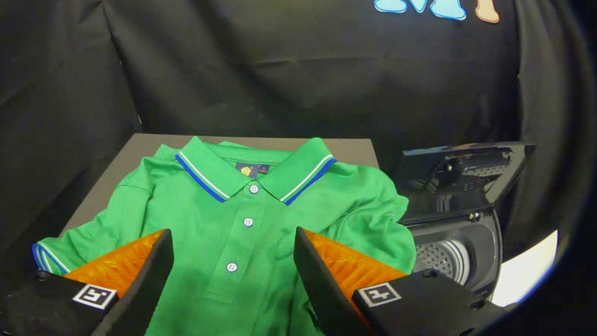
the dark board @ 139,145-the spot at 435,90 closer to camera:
dark board @ 139,145
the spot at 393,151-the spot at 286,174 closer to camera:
spot at 286,174
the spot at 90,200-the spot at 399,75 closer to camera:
spot at 90,200
